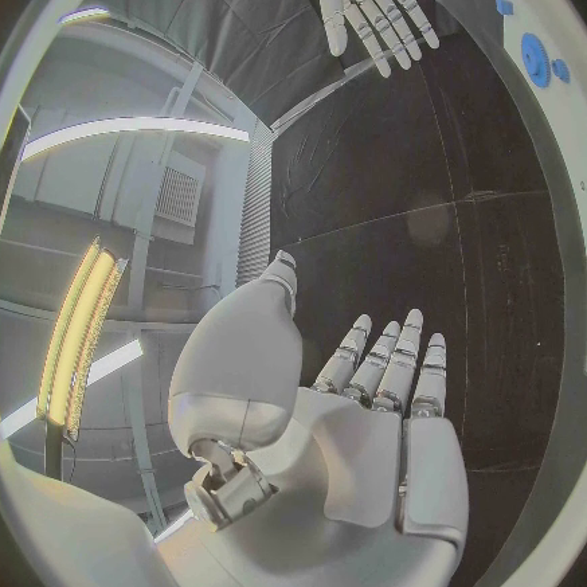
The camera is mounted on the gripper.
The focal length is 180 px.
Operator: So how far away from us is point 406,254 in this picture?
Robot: 59.1 cm
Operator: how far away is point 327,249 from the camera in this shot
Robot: 89.4 cm
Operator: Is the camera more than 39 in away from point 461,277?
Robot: No
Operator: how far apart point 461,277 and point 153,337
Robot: 235.3 cm
